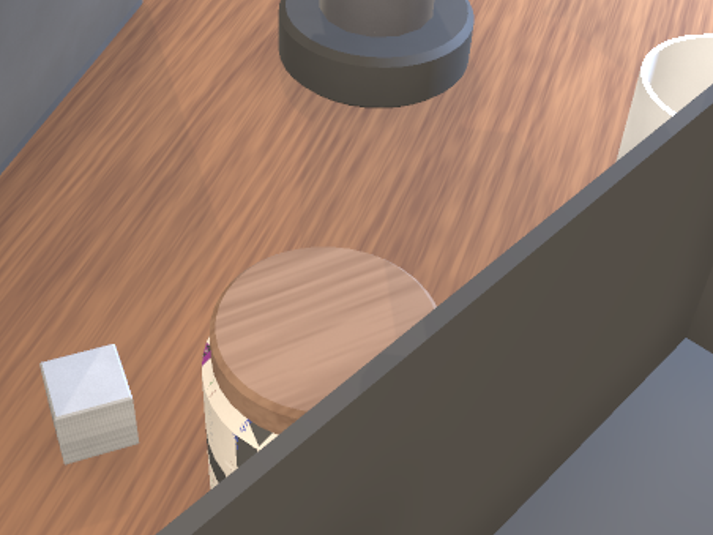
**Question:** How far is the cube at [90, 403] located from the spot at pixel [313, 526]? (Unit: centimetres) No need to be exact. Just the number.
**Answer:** 17

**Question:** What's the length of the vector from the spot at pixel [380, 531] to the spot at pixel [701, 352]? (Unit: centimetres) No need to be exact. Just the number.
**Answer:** 24

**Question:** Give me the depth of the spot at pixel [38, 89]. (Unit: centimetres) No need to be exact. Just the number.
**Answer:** 59

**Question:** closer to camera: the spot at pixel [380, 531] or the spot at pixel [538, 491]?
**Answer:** spot at pixel [380, 531]

